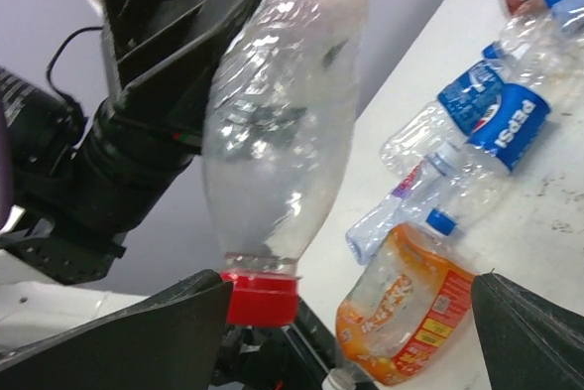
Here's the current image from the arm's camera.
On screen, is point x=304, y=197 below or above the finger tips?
above
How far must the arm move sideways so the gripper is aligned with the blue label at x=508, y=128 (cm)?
right 15.4
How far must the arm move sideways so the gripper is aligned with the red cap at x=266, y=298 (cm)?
left 3.1
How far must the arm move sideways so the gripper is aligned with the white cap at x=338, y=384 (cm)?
left 1.7
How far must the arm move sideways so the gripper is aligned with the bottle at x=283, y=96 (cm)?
left 2.4
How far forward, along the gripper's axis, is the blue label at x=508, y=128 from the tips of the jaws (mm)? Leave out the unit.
271
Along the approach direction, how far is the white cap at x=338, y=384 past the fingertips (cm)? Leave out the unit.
8.0
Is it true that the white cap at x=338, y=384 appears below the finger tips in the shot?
yes
